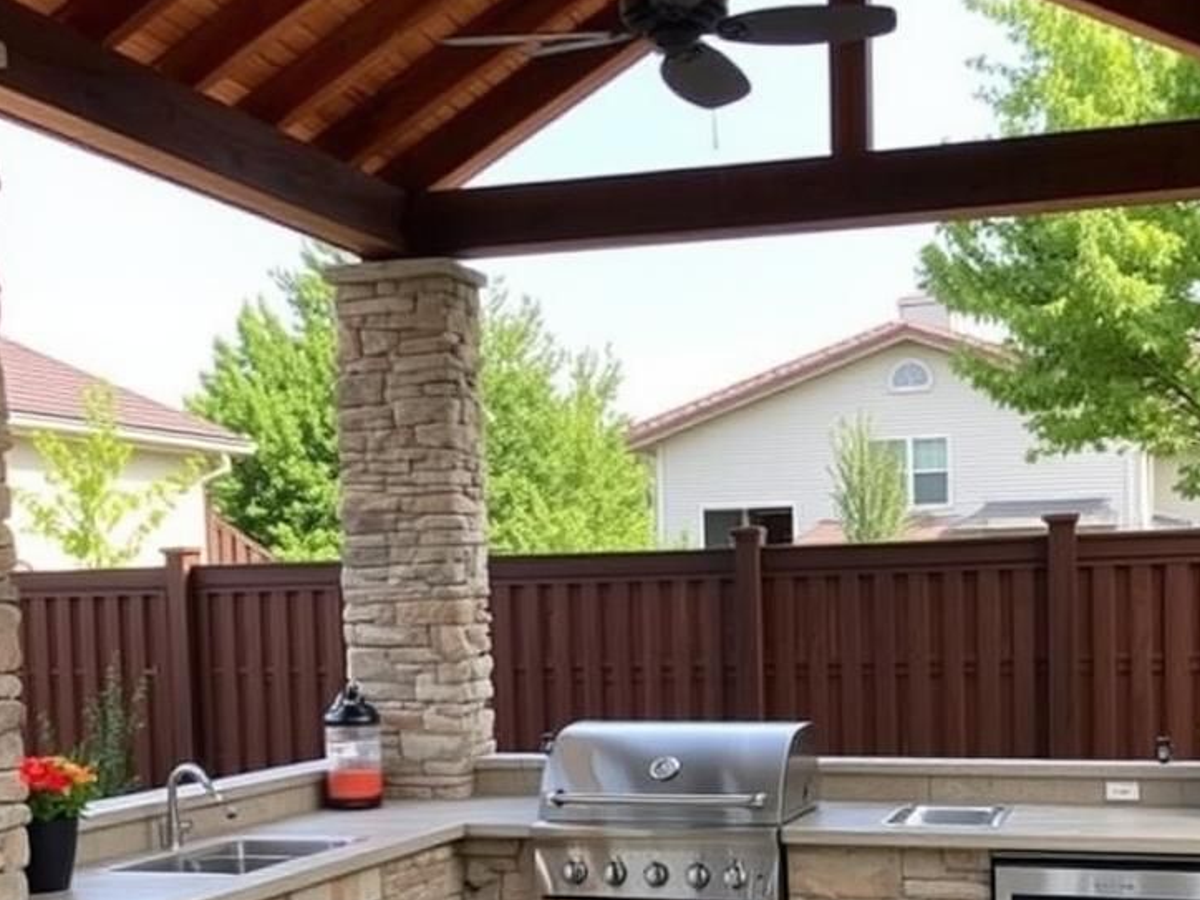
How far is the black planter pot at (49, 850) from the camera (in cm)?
390.8
